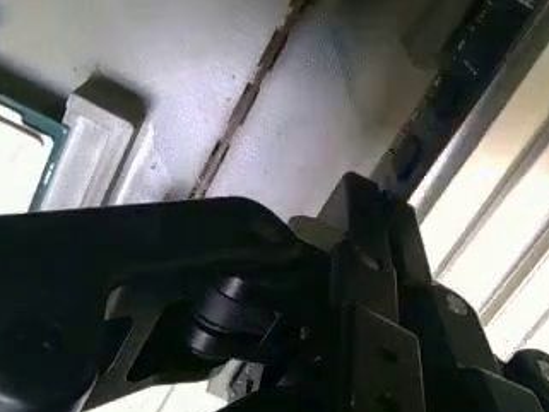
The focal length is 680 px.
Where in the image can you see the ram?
(466, 65)

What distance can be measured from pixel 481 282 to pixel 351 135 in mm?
66

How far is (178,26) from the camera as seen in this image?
6.77 inches

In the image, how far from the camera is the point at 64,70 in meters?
0.180

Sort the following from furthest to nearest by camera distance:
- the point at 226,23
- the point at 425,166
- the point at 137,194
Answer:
the point at 137,194, the point at 226,23, the point at 425,166

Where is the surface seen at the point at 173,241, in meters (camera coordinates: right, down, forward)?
(-0.015, 0.005, 0.103)

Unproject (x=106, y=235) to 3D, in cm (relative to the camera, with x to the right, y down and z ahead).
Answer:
(-2.3, 0.4, 9.7)

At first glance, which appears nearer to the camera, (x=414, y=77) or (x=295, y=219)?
(x=295, y=219)

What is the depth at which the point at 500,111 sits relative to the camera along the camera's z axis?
182 mm

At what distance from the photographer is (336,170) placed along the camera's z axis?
0.183 m

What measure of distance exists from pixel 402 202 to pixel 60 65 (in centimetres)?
9.4

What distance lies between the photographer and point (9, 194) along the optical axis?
7.25 inches

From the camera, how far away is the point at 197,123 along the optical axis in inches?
7.14

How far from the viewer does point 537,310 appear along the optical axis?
0.680ft

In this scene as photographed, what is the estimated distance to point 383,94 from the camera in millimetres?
173

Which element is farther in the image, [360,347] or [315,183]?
[315,183]

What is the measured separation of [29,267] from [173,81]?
0.100 m

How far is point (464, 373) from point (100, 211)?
0.058m
